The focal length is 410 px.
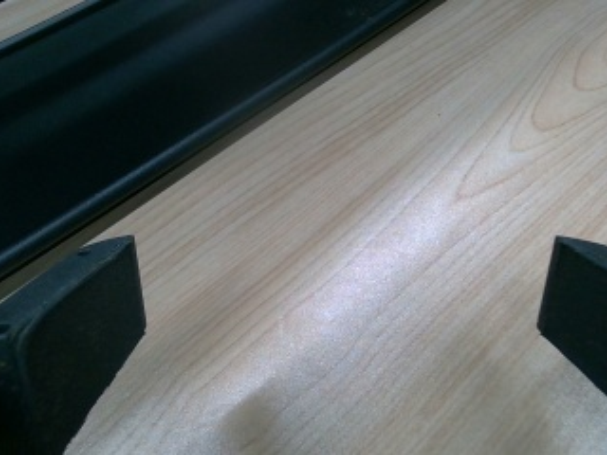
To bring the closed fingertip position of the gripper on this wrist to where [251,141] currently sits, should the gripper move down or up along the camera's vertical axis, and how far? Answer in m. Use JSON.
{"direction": "up", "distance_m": 0.063}

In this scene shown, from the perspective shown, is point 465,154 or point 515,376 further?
point 465,154

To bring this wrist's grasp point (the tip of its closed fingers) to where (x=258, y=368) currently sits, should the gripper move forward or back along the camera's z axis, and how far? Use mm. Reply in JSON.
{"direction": "forward", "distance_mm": 60}

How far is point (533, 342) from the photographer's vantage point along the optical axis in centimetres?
16.3

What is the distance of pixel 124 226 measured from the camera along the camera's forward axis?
9.37 inches

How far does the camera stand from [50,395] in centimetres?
7.0

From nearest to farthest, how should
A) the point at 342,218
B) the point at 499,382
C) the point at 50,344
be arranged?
1. the point at 50,344
2. the point at 499,382
3. the point at 342,218

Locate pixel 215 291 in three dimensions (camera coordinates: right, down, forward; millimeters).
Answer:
(-43, 31, 202)

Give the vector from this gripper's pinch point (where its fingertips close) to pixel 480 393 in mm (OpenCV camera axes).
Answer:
(58, 55, 41)

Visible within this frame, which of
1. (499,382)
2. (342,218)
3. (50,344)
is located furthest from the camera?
(342,218)

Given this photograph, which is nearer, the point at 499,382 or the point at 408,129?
the point at 499,382

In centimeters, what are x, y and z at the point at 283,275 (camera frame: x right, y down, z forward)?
(-1.0, 2.4, 20.1)

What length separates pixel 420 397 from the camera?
15.7 centimetres

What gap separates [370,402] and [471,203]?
11.2 cm

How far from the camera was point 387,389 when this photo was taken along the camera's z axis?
0.161 meters

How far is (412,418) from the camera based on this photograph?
0.502ft

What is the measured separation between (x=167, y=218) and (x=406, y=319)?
5.65 inches

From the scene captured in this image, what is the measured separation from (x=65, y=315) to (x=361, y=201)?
16.8 centimetres

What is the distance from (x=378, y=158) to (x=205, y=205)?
0.104 m

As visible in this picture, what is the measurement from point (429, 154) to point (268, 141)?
0.325ft

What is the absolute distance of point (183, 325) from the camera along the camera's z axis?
0.634ft

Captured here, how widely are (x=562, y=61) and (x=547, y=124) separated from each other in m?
0.066

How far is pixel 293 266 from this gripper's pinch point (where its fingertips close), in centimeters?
9.2

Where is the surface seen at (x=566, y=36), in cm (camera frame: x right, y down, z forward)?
(18.1, -13.2, 28.5)

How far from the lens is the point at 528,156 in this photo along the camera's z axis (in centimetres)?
22.4

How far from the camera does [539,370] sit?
156 millimetres

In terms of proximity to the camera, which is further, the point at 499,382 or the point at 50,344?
the point at 499,382
